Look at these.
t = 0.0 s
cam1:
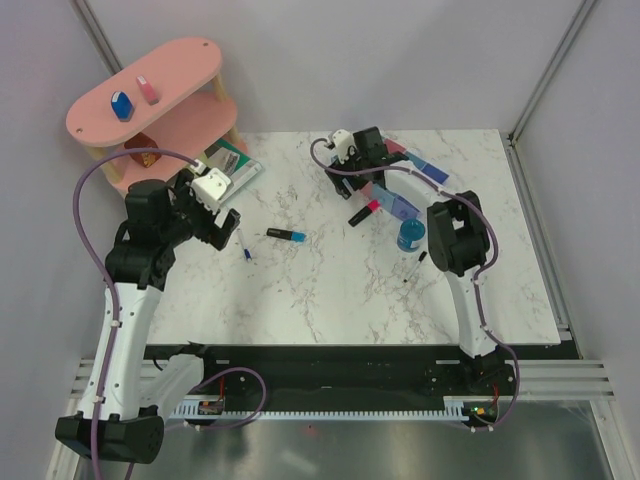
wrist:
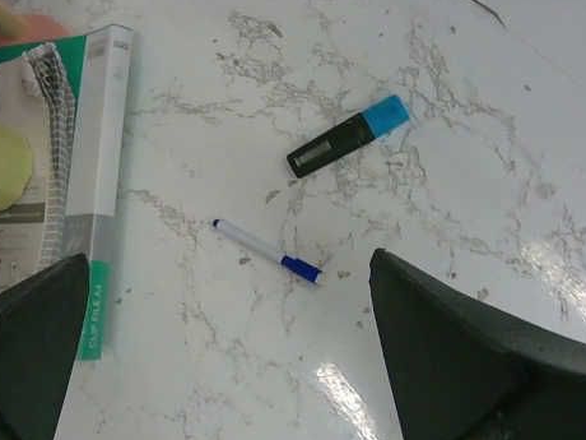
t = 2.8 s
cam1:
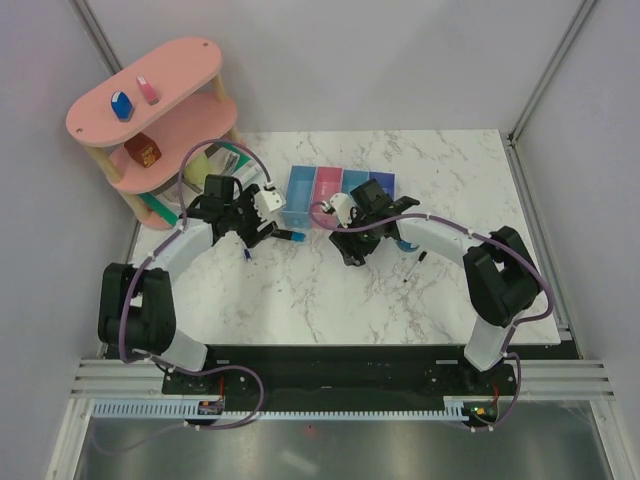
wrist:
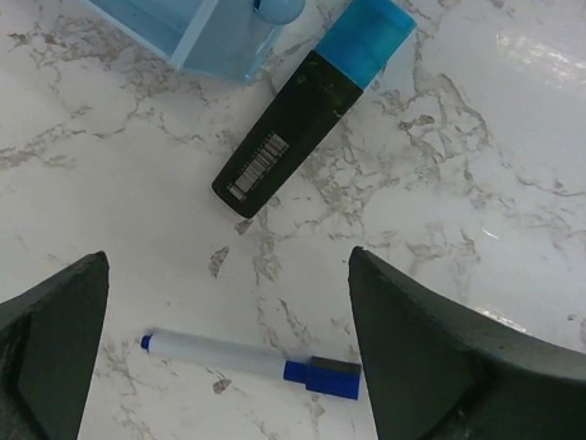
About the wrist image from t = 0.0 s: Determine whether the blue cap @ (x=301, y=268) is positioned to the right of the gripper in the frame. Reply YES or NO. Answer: YES
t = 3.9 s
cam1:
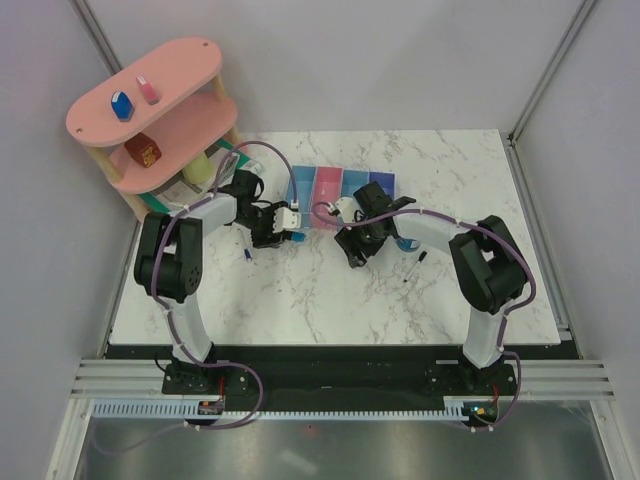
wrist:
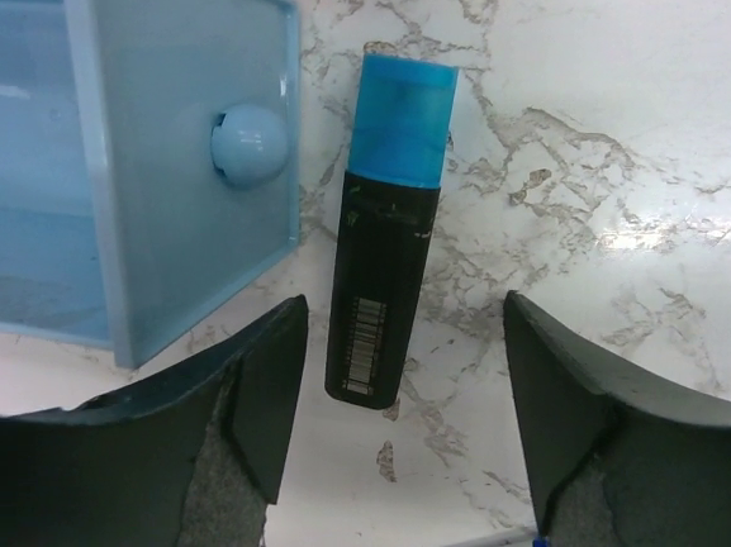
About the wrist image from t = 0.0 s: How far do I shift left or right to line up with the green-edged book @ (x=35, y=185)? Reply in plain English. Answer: Probably 0.181 m left.
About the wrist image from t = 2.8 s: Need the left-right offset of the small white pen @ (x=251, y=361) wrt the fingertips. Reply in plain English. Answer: Roughly 0.011 m right for the small white pen @ (x=251, y=361).
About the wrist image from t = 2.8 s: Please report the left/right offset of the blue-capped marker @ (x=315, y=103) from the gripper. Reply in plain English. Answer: About 0.035 m right, I think.
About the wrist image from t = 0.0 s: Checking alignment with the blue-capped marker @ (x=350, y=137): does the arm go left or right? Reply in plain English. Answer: Confirmed: right.
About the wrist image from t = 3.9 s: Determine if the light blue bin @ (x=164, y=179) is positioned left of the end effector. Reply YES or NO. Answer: YES
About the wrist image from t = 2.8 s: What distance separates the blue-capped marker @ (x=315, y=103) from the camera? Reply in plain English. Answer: Maybe 0.202 m.
